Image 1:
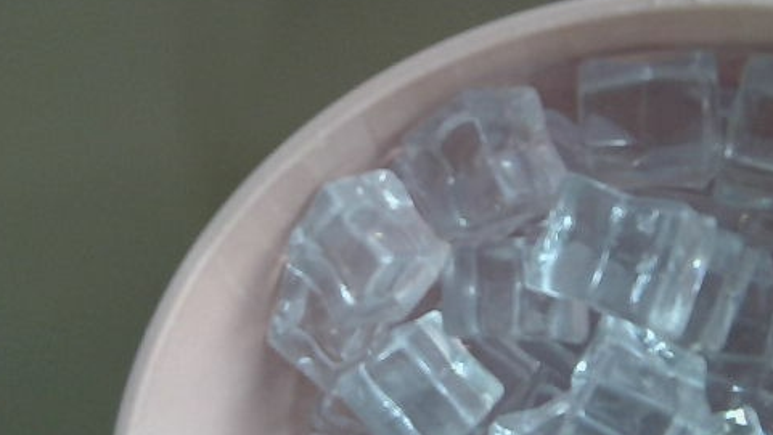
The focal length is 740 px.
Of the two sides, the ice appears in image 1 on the right.
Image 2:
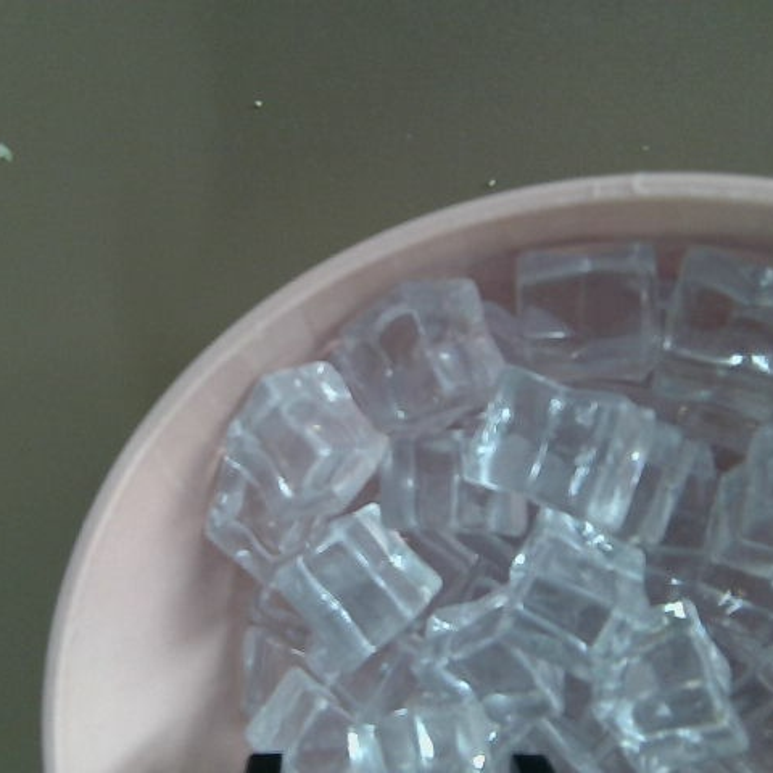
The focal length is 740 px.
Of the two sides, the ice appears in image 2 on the right.
